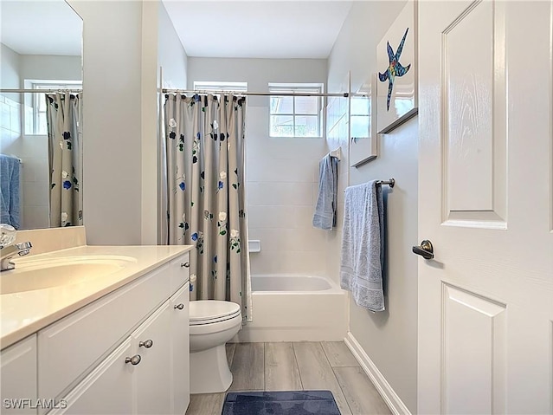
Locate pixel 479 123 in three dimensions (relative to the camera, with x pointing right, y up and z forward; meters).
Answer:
(0.47, 0.19, 0.75)

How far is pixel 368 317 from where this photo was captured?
2.07 metres

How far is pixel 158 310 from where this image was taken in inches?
45.9

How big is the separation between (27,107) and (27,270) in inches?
26.4

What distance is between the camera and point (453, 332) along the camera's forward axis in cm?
86

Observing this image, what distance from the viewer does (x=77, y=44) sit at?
5.16 feet

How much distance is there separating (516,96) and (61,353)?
998 millimetres

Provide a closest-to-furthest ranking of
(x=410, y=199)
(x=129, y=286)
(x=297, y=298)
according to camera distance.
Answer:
(x=129, y=286), (x=410, y=199), (x=297, y=298)

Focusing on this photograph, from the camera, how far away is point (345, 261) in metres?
2.14

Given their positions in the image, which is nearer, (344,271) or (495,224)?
(495,224)

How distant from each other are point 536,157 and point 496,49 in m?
0.27

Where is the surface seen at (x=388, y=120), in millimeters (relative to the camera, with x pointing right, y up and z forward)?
(565, 438, 1636)

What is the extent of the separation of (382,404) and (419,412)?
760mm

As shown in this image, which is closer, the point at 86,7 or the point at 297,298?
the point at 86,7

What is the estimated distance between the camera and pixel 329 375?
2.01m

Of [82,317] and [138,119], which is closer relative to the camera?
[82,317]

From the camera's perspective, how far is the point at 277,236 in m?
3.29

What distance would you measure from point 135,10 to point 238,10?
803 mm

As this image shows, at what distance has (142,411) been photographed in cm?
98

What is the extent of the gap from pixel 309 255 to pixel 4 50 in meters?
2.72

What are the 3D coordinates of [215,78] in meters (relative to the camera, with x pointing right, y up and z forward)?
(-0.62, 1.32, 3.30)

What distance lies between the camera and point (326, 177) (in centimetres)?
290

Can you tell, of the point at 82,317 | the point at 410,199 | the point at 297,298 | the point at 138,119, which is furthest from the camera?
the point at 297,298
